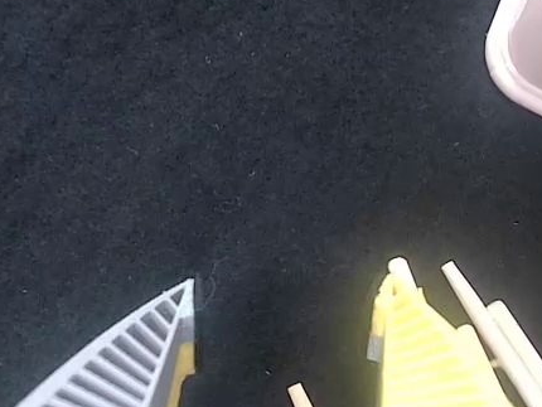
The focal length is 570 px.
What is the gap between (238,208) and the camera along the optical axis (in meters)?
0.17

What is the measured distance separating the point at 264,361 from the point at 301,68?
0.09 metres

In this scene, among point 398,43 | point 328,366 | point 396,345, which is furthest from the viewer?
point 398,43

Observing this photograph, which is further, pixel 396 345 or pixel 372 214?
pixel 372 214

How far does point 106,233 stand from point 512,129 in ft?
0.43

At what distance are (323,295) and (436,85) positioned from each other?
7.9 cm

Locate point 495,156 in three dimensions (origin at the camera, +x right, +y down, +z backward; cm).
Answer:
(7.1, -1.5, -18.4)

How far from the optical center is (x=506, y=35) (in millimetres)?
189

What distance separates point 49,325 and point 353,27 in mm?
129

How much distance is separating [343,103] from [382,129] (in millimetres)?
15

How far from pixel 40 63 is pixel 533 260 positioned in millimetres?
159

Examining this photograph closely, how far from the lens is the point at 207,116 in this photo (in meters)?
0.17

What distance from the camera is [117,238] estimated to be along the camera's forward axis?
159 mm

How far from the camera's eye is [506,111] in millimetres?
189

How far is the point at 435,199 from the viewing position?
0.18 metres

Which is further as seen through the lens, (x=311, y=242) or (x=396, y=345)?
(x=311, y=242)

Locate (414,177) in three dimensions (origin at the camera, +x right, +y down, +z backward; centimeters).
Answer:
(4.4, -0.8, -17.8)

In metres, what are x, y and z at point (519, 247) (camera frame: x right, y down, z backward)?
(0.076, 0.014, -0.177)

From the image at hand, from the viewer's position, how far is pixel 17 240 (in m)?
0.15

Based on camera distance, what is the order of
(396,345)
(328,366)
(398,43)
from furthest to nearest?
(398,43) → (328,366) → (396,345)

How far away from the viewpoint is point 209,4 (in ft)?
0.60

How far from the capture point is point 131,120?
16.9cm

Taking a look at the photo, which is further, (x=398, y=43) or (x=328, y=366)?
(x=398, y=43)
